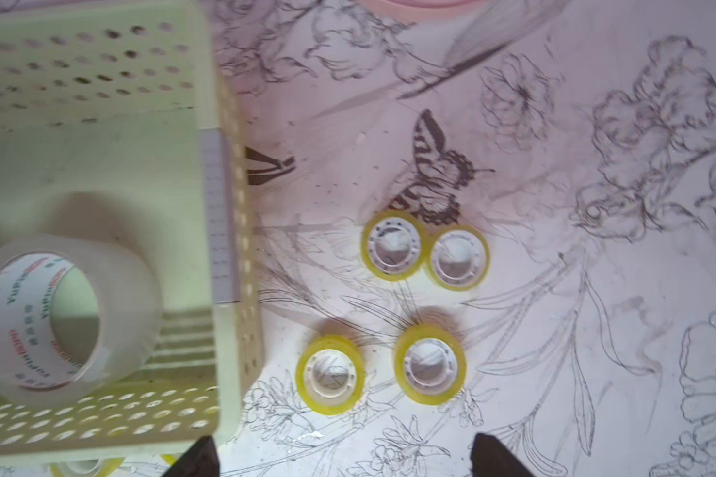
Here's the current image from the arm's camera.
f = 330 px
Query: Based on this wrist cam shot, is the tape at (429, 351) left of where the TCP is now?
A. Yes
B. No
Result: B
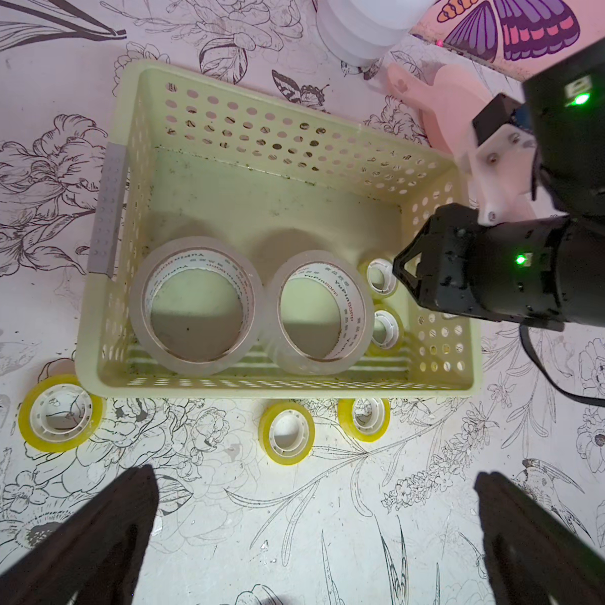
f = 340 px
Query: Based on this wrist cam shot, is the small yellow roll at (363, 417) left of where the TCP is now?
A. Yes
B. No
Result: B
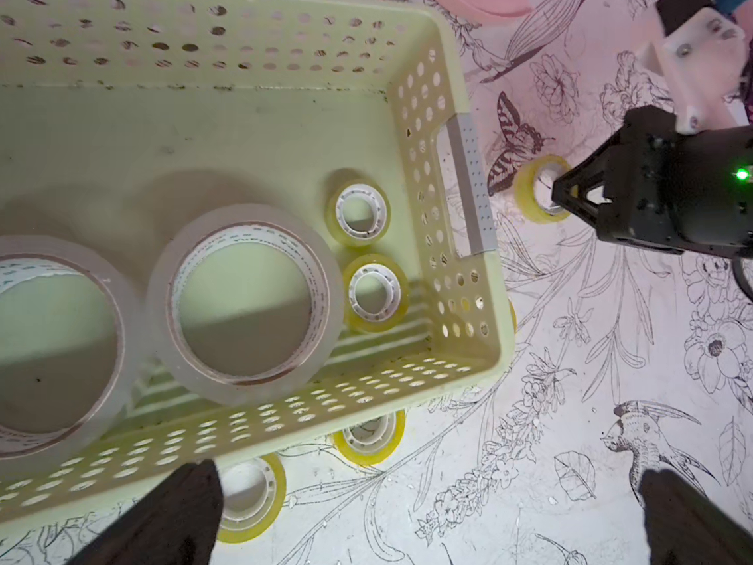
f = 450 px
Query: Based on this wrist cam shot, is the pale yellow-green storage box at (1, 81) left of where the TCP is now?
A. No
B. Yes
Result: B
